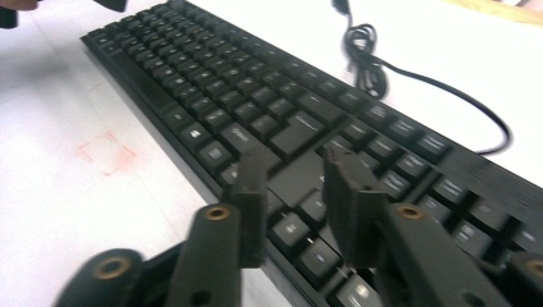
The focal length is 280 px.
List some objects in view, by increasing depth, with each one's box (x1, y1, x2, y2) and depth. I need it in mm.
black keyboard: [82, 0, 543, 306], 211 mm
coiled black cable: [333, 0, 512, 155], 283 mm

